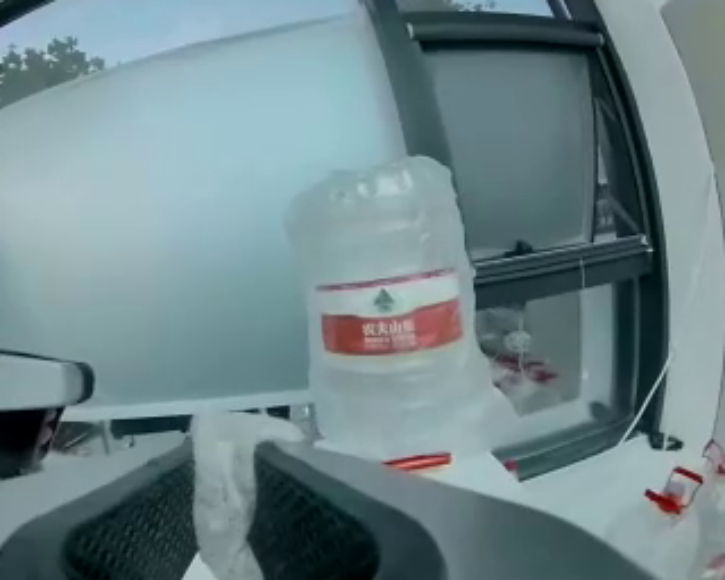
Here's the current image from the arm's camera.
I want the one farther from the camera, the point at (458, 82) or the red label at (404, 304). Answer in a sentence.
Comparing the red label at (404, 304) and the point at (458, 82), the more distant object is the point at (458, 82).
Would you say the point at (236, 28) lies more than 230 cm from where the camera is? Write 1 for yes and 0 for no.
0
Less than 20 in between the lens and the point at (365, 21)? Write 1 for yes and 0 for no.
0
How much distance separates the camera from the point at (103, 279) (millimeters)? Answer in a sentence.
From where the picture was taken, the point at (103, 279) is about 896 mm away.
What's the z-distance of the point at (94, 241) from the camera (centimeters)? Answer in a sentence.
In this image, the depth of the point at (94, 241) is roughly 87.9 cm.
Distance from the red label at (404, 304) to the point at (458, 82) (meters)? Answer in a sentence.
The point at (458, 82) and the red label at (404, 304) sit about 0.987 m from each other.
